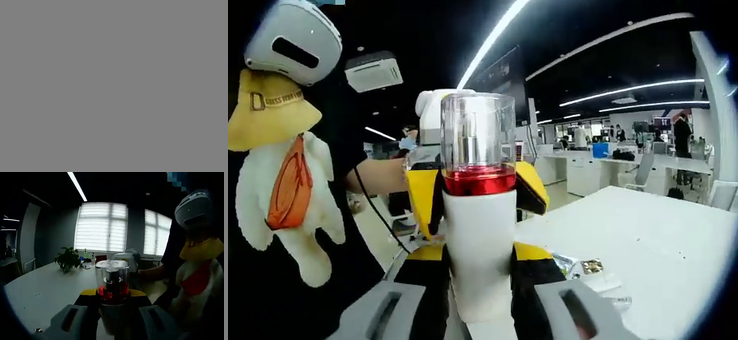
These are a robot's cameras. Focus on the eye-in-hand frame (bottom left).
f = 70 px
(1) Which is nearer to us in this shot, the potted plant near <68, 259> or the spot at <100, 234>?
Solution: Looks like the potted plant near <68, 259>.
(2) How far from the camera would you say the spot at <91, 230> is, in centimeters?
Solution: 234.1 centimeters.
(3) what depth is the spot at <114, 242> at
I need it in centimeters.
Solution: Its depth is about 247.6 centimeters.
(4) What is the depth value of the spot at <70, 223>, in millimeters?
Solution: That's 2147 millimeters.
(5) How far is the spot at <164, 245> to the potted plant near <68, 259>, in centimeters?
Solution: 335.0 centimeters
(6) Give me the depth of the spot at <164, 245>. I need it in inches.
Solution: The spot at <164, 245> sits about 103.5 inches away.
